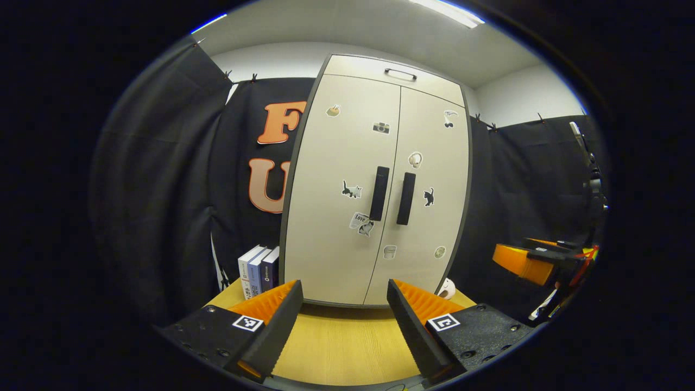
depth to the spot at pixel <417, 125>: 46.1 centimetres
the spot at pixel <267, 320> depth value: 7.6 centimetres
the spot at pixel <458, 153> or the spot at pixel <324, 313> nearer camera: The spot at pixel <458, 153>
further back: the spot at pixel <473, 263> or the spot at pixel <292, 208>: The spot at pixel <473, 263>
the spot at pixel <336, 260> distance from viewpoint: 46.7 centimetres
